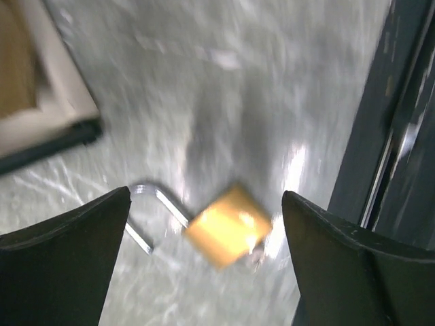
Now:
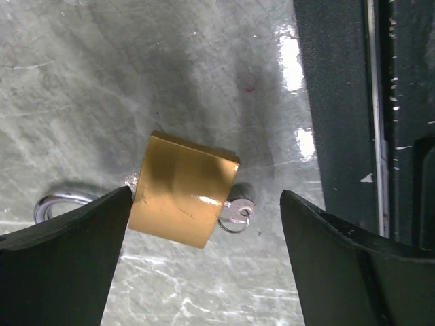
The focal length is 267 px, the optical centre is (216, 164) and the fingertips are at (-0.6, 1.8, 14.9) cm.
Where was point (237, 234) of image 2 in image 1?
[241, 275]
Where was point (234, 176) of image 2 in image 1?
[263, 236]
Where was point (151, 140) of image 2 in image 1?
[233, 190]
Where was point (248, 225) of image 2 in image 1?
[251, 272]
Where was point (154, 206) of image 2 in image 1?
[206, 227]
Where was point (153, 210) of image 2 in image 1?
[204, 229]
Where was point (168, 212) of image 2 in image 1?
[213, 235]
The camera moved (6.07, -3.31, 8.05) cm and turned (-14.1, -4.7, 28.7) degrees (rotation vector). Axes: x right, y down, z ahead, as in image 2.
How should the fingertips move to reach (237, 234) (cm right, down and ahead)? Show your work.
Match in image 1: (241, 275)
Lens distortion: small
Corrected for the turn = (241, 275) rotated by (14.1, 4.7, -28.7) degrees = (293, 178)
Parallax in x = 293 − 237 = 56 px
Pixels from centre = 293 − 216 = 77 px
Depth = (focal length × move right − pixels from centre × move ahead) / parallax = (267 × 6.07 − 77 × 8.05) / 56 = (1620.69 − 619.85) / 56 = 1000.84 / 56 = 17.9 cm
Right of the camera = (x − centre x) × depth / focal length = (237 − 216) × 17.9 / 267 = 1.4 cm
Down from the camera = (y − centre y) × depth / focal length = (234 − 164) × 17.9 / 267 = 4.7 cm
Offset = (right, down, depth) − fingertips = (1.4, 4.7, 17.9) − (-0.6, 1.8, 14.9) = (2.0, 2.9, 3.0) cm
Would closing now pinch that exact spot? no
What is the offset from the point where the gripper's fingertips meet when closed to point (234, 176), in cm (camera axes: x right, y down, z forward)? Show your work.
Match in image 1: (263, 236)
Lens distortion: small
Corrected for the turn = (263, 236) rotated by (14.1, 4.7, -28.7) degrees = (297, 136)
Parallax in x = 297 − 234 = 63 px
Pixels from centre = 297 − 216 = 81 px
Depth = (focal length × move right − pixels from centre × move ahead) / parallax = (267 × 6.07 − 81 × 8.05) / 63 = (1620.69 − 652.05) / 63 = 968.64 / 63 = 15.4 cm
Right of the camera = (x − centre x) × depth / focal length = (234 − 216) × 15.4 / 267 = 1.0 cm
Down from the camera = (y − centre y) × depth / focal length = (176 − 164) × 15.4 / 267 = 0.7 cm
Offset = (right, down, depth) − fingertips = (1.0, 0.7, 15.4) − (-0.6, 1.8, 14.9) = (1.6, -1.1, 0.5) cm
Would closing now pinch that exact spot? maybe
